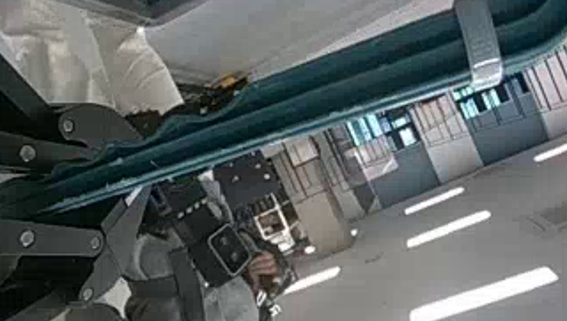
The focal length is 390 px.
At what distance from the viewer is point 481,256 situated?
3.80m

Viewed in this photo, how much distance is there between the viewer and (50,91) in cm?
113.3

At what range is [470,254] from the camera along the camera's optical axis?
395.9 cm

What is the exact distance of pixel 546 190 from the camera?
4.62 m

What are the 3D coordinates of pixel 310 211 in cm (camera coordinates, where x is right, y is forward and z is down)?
(48.3, 658.1, 89.2)

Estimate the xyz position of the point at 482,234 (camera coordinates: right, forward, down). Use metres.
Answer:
(2.358, 4.310, 0.880)

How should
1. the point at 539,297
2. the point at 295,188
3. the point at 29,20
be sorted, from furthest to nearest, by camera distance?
1. the point at 295,188
2. the point at 539,297
3. the point at 29,20

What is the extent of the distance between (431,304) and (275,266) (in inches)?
109.37

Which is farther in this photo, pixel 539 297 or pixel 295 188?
pixel 295 188

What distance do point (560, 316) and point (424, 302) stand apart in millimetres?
1290

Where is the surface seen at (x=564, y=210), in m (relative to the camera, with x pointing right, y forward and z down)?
(2.979, 3.793, 0.522)

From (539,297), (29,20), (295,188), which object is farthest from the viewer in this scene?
(295,188)

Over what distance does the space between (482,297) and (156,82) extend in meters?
3.12

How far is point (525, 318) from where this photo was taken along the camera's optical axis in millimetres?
2521

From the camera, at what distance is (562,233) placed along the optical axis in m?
3.40

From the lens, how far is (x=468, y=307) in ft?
9.93

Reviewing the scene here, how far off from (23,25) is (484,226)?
15.769 ft

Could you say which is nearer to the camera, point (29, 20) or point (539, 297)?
point (29, 20)

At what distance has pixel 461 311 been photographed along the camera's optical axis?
9.916 feet

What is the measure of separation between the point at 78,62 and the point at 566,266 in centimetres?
352.3

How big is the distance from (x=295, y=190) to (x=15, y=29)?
558.2cm

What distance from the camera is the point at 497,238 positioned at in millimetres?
4021
